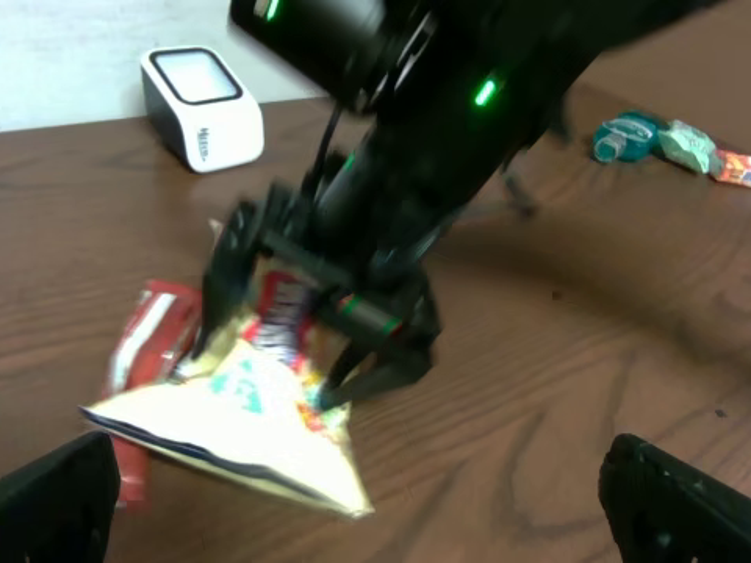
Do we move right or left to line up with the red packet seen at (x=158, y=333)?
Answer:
left
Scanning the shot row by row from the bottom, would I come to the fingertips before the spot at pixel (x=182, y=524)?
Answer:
no
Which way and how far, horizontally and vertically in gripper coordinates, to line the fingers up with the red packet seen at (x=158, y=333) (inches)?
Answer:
5.0 to the left / 4.0 down
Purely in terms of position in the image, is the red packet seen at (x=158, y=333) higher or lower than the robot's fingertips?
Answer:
higher
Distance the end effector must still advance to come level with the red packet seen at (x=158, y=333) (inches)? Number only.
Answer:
8.2
